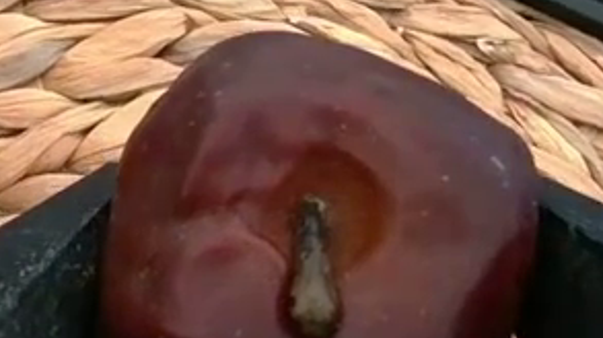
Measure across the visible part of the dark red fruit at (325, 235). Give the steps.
Physical span ≈ 5.3 cm
Opposite edges: (108, 235), (534, 235)
Span in pixels = 534 − 108 = 426 px
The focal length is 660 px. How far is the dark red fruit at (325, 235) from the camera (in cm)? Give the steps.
Distance from the camera = focal length × physical span ÷ span in pixels = 660 × 5.3 ÷ 426 = 8.2 cm
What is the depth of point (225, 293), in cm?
7.6
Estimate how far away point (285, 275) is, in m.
0.077
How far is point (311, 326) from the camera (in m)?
0.073
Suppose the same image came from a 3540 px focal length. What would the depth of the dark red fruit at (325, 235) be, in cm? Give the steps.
Distance from the camera = focal length × physical span ÷ span in pixels = 3540 × 5.3 ÷ 426 = 44.0 cm
